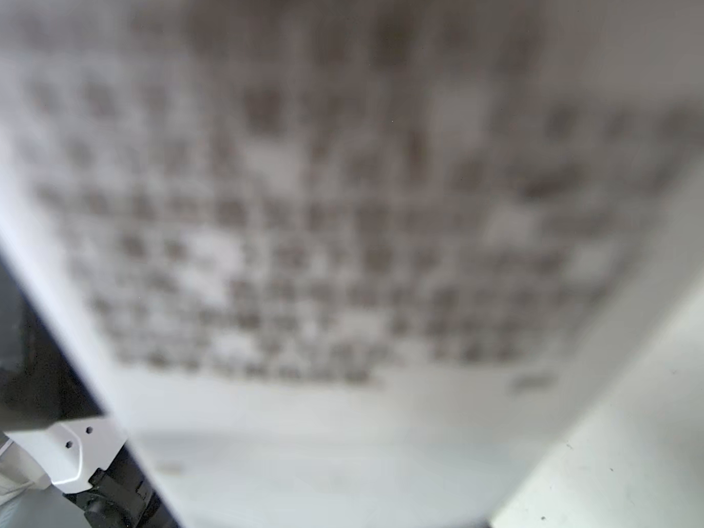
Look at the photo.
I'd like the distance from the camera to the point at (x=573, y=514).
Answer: About 0.273 m.
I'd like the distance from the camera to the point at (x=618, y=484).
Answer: About 0.276 m.
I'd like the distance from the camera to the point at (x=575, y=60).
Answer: About 0.034 m.
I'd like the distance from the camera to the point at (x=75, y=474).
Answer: About 0.296 m.
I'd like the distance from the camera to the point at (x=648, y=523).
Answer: About 0.253 m.
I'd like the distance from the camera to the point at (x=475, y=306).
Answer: About 0.041 m.
